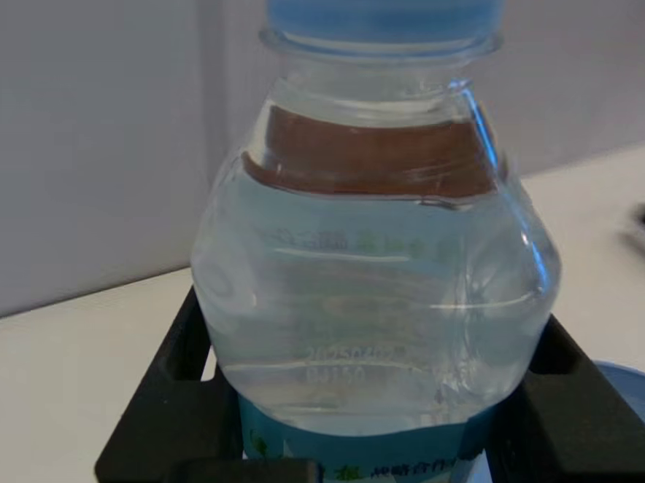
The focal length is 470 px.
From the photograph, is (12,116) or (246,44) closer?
(12,116)

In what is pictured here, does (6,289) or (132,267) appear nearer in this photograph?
(6,289)

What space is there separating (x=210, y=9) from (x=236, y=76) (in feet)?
0.137

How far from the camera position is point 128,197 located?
309mm

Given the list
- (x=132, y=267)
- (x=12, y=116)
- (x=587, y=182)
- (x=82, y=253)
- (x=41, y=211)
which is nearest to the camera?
(x=12, y=116)

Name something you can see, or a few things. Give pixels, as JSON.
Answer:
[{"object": "soda water", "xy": [376, 275]}]

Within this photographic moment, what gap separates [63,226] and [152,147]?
0.077m

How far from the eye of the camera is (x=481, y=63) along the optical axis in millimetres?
386

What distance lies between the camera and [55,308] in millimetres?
324

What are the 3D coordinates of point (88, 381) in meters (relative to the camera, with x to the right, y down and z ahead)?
(-0.144, 0.086, 0.284)

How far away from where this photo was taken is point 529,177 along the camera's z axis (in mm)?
530

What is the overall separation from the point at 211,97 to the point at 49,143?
9.7cm

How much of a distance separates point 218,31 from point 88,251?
6.63 inches

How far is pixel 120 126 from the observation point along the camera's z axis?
278 millimetres

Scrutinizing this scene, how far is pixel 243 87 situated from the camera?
0.302 meters

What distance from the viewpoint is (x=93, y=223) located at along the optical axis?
30.7cm

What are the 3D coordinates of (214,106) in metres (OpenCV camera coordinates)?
(-0.069, -0.086, 0.300)

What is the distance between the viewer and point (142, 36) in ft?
0.836
